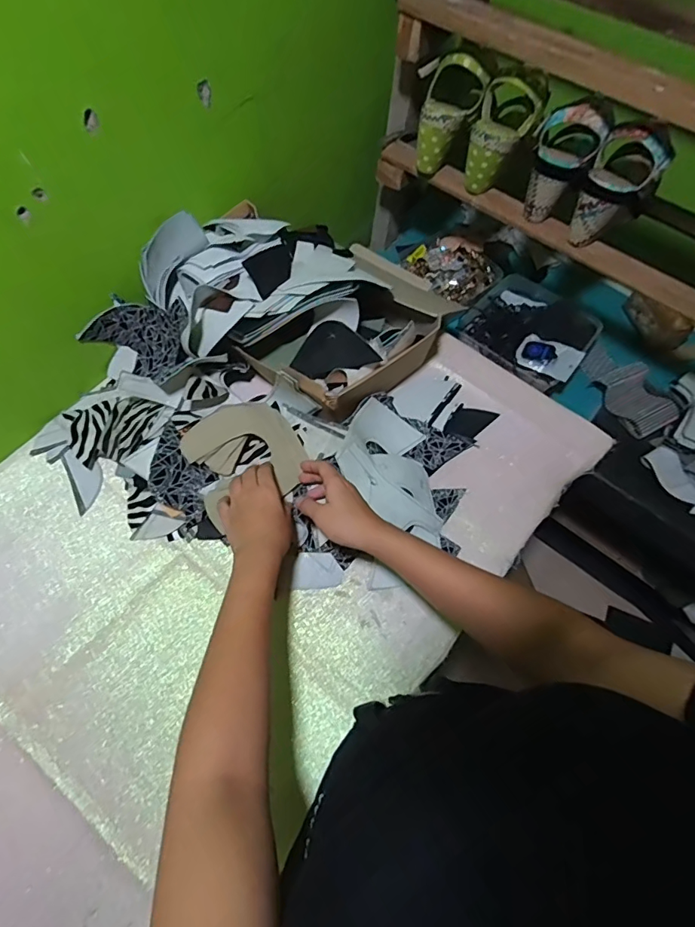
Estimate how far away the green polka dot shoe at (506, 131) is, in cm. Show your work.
Edges: (527, 71), (473, 195)
Physical size across the line of sight ~ 18.9 cm
Size in the image = sqrt((527 - 473)**2 + (195 - 71)**2) = 135 px
Focal length ~ 480 px
Distance from the camera = focal length * physical size / size in the image = 480 * 18.9 / 135 = 67.2 cm
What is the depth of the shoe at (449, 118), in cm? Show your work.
Edges: (469, 53), (423, 176)
Physical size across the line of sight ~ 19.1 cm
Size in the image = sqrt((469 - 423)**2 + (176 - 53)**2) = 131 px
Distance from the camera = focal length * physical size / size in the image = 480 * 19.1 / 131 = 70.0 cm
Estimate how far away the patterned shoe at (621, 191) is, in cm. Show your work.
Edges: (649, 119), (580, 247)
Physical size across the line of sight ~ 19.1 cm
Size in the image = sqrt((649 - 580)**2 + (247 - 119)**2) = 145 px
Distance from the camera = focal length * physical size / size in the image = 480 * 19.1 / 145 = 63.2 cm
